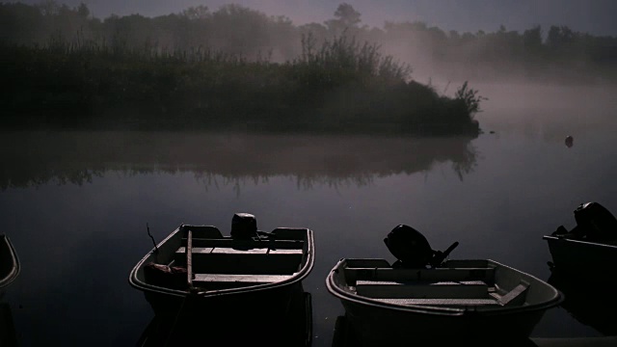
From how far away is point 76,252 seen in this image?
11570 mm

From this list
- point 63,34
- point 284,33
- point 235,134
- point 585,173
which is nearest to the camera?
point 585,173

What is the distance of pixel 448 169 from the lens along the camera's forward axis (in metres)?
23.2

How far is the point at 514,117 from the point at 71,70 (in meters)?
35.0

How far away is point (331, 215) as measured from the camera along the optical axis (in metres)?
15.1

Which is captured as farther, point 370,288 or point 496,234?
point 496,234

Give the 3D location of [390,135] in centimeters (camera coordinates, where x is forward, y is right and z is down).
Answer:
(2956, 363, -168)

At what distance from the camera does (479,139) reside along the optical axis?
3200 centimetres

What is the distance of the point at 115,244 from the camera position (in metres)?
12.0

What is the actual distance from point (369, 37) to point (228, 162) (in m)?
31.1

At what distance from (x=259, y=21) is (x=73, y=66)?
26.3m

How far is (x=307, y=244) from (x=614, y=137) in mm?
31760

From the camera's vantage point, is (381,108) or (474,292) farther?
(381,108)

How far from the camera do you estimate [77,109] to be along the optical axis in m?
29.5

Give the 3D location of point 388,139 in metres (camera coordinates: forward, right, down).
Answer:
(28.77, 3.41, -1.47)

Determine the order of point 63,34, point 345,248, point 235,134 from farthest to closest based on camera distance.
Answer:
point 63,34
point 235,134
point 345,248

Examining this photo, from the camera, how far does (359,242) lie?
41.0ft

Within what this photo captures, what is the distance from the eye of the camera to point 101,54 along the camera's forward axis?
32.3m

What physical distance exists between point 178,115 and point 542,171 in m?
15.5

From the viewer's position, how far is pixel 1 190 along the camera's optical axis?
17.5 m

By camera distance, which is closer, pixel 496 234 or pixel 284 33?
pixel 496 234

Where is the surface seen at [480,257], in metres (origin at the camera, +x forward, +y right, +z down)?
(11.79, 3.02, 1.48)

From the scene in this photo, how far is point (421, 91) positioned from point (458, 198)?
14273mm
